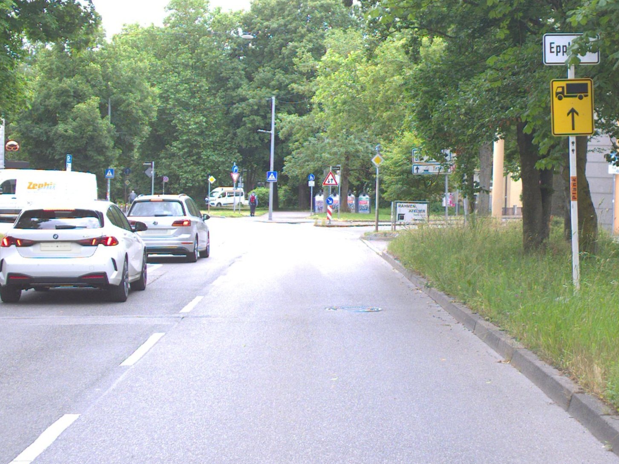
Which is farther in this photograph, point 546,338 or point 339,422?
point 546,338

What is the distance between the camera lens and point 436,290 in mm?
23856

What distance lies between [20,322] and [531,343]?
696 cm

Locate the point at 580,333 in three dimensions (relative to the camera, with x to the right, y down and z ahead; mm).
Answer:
(2171, 806, 11654)

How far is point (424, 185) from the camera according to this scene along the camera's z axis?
56.4 meters

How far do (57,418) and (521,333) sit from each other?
236 inches

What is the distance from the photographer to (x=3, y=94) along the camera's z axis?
140 feet

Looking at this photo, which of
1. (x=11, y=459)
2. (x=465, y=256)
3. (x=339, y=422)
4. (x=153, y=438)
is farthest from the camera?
(x=465, y=256)

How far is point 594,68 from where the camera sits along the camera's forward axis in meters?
15.3

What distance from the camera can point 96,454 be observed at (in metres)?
8.83

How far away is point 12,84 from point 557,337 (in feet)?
104

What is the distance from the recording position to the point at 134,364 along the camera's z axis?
43.6ft

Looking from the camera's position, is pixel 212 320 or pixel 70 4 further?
pixel 70 4

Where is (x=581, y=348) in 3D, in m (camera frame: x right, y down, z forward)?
(2.14, 0.91, 11.46)

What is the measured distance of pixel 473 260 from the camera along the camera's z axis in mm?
23105

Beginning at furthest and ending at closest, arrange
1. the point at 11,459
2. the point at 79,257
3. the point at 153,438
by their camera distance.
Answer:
the point at 79,257 > the point at 153,438 > the point at 11,459

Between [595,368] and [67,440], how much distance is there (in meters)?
3.92

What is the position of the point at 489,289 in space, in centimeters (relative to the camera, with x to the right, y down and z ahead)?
(239, 76, 1935)

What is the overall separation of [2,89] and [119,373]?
2956 cm

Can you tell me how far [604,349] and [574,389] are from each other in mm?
389

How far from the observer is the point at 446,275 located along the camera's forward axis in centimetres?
2405

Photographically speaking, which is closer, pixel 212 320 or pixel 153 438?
pixel 153 438

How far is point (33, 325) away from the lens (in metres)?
17.6
